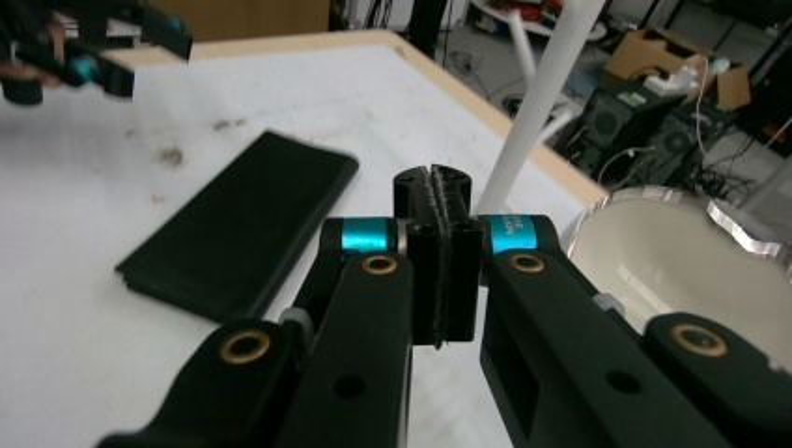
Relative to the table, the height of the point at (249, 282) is 0.019 meters.
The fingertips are 0.160 meters off the table.
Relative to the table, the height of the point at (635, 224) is 0.082 meters.
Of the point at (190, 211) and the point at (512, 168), the point at (512, 168) is higher.
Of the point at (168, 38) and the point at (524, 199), the point at (524, 199) is lower.
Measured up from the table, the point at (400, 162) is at 0.000 meters.
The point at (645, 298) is 0.043 meters above the table.
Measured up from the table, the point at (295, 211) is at 0.019 meters.
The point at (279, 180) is 0.018 meters above the table.
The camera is 0.242 meters above the table.
